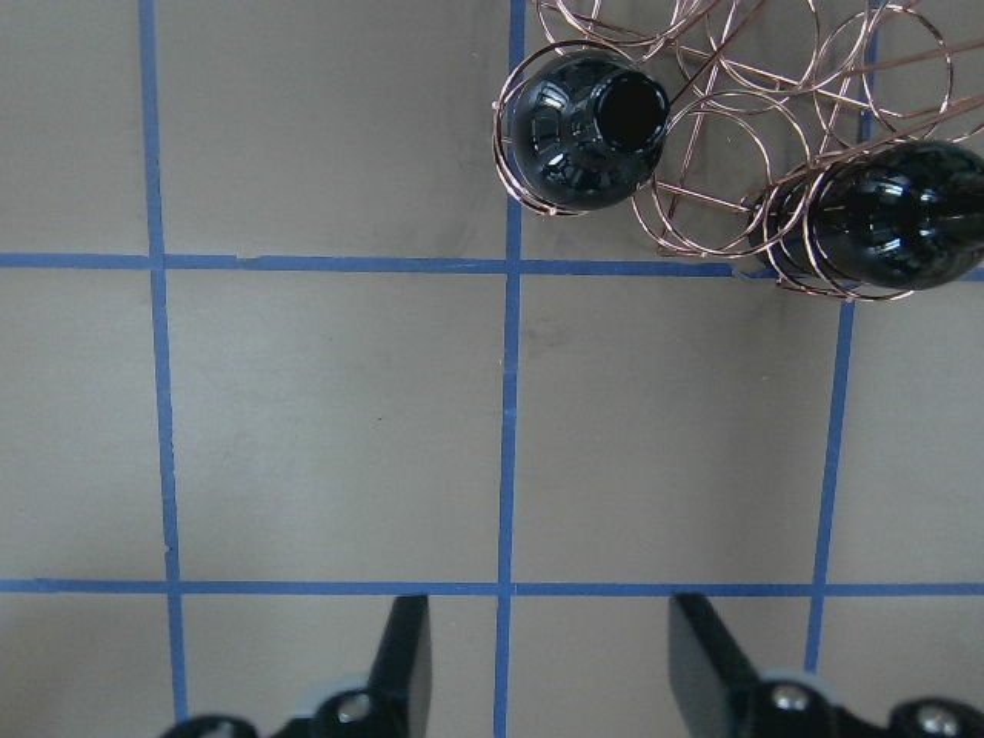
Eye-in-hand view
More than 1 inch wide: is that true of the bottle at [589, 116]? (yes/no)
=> yes
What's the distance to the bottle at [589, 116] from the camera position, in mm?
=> 241 millimetres
